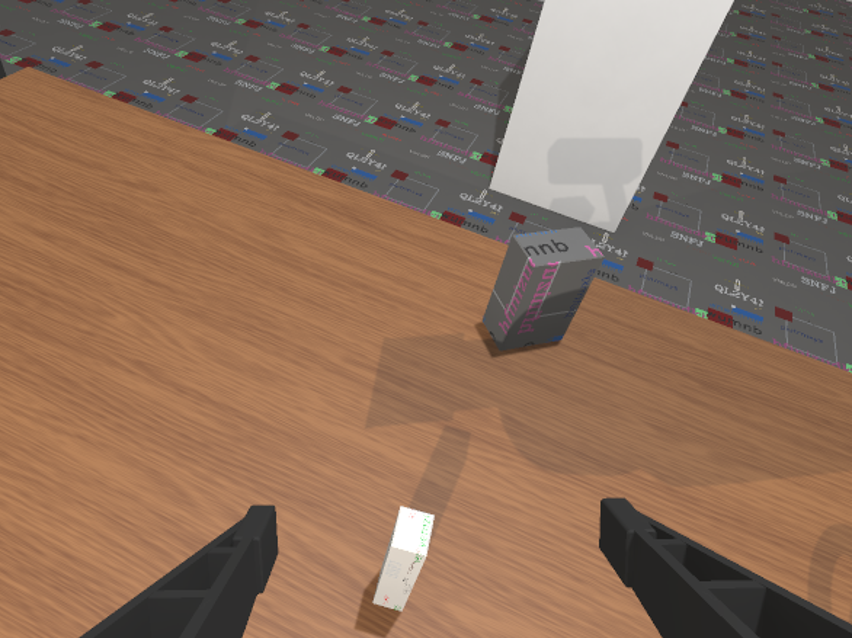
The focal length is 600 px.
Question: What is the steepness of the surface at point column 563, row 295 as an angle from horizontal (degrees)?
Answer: 90

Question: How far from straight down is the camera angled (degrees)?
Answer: 45

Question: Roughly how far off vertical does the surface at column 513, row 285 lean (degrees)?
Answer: 0

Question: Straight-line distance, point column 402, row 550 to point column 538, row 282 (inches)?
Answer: 7

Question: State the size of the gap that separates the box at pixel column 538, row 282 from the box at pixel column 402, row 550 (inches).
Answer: 6

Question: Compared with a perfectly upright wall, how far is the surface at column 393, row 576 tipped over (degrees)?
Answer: 0

